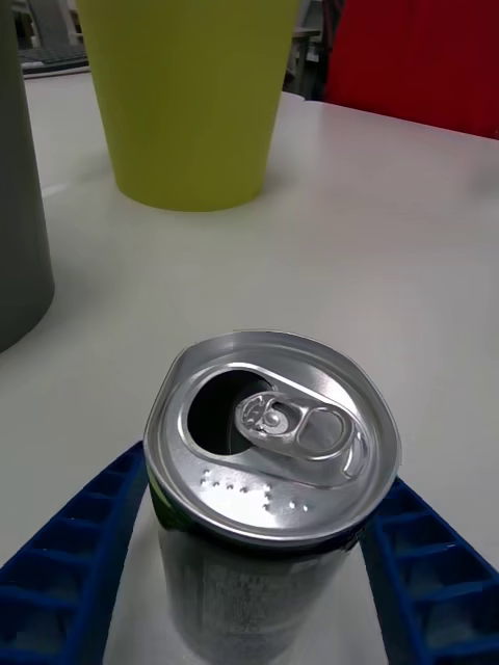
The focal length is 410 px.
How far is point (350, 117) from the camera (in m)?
0.712
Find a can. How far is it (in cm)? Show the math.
Position in the image: (257, 474)
Edge pixels: (146, 429), (347, 552)
Apparent span = sqrt((347 - 146)**2 + (552 - 429)**2) = 236 px
Actual span ~ 4.6 cm
Distance from the camera = focal length * actual span / apparent span = 410 * 4.6 / 236 = 8.0 cm
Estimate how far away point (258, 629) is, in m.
0.101
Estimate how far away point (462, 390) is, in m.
0.238
